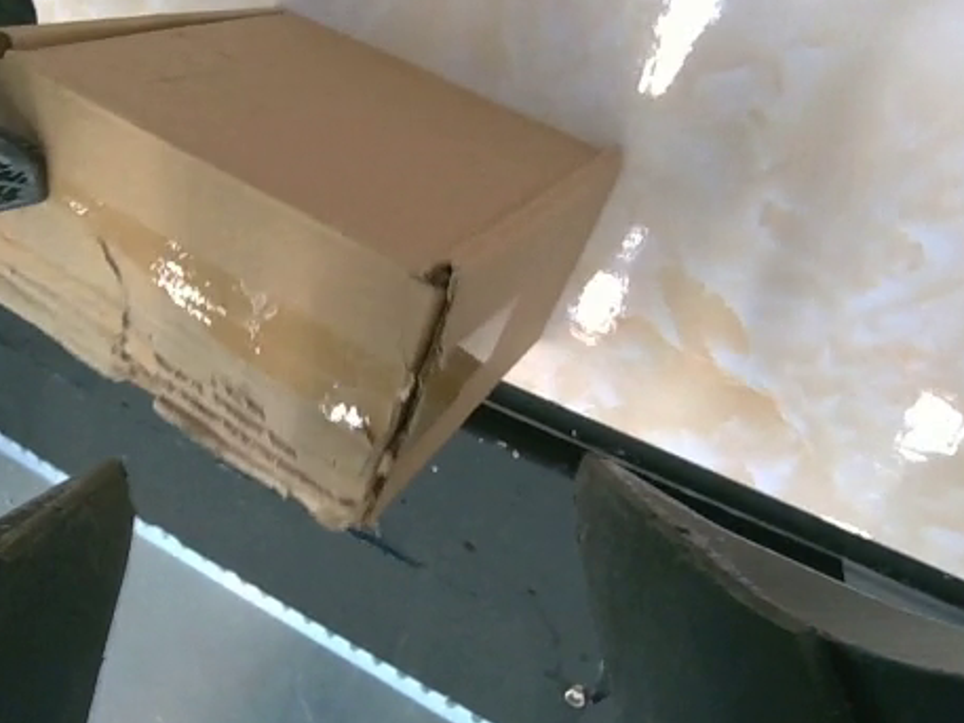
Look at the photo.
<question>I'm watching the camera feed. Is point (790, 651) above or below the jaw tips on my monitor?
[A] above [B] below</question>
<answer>B</answer>
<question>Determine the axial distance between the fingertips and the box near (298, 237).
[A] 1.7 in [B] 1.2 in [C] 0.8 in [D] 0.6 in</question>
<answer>B</answer>
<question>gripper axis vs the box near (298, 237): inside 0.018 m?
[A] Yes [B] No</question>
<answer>B</answer>
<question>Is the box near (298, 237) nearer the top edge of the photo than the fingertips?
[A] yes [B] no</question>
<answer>A</answer>
